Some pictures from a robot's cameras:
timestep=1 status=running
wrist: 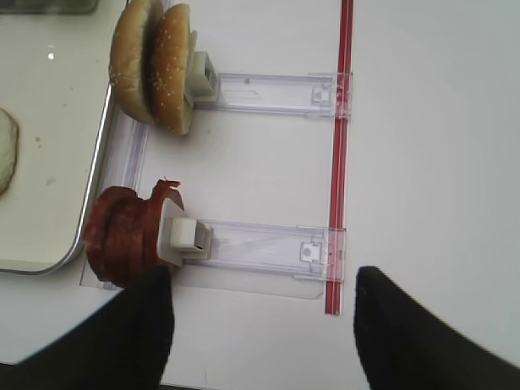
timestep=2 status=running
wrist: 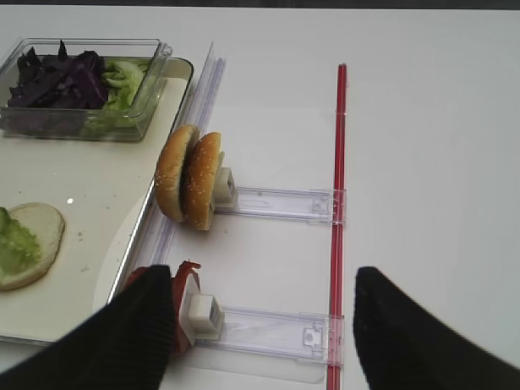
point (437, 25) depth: 57.3 cm
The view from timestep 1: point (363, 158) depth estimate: 31.9 cm
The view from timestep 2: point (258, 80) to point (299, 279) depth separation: 16.5 cm
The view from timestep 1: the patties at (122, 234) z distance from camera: 26.3 cm
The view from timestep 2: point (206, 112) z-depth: 50.1 cm
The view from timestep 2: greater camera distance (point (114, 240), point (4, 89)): point (4, 89)
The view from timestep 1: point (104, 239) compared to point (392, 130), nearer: point (104, 239)
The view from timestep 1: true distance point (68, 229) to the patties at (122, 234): 8.7 cm
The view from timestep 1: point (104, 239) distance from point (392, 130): 22.4 cm
